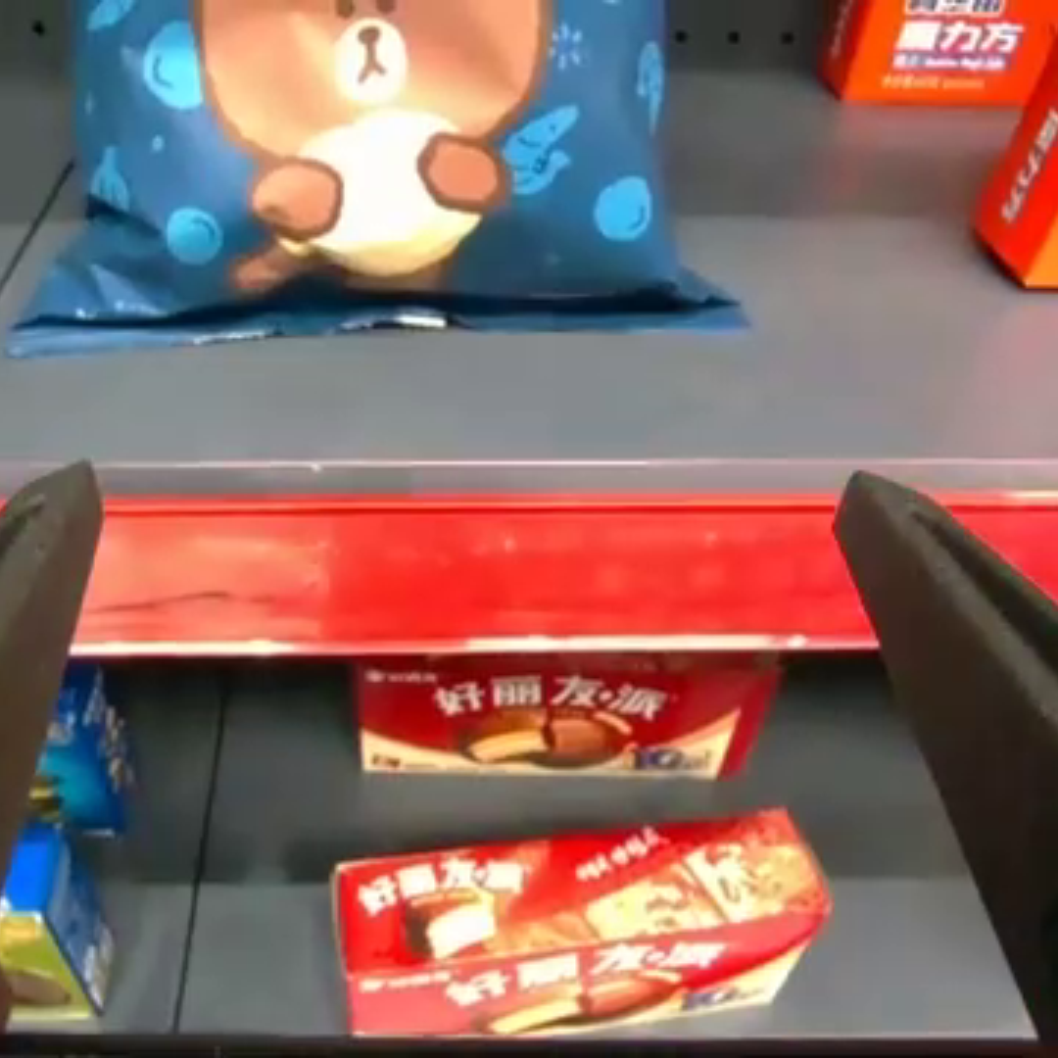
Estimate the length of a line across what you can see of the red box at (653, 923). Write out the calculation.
Physical size: about 24.7 cm
Endpoints: (346, 961), (830, 902)
Size in pixels = sqrt((830 - 346)^2 + (961 - 902)^2) = 488 px
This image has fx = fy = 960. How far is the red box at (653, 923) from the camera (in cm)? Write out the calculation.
Distance from the camera = focal length * physical size / size in pixels = 960 * 24.7 / 488 = 48.6 cm
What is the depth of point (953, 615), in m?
0.098
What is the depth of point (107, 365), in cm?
27.5
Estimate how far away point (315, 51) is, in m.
0.238
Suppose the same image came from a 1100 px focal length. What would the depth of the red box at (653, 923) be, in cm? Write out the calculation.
Distance from the camera = focal length * physical size / size in pixels = 1100 * 24.7 / 488 = 55.7 cm
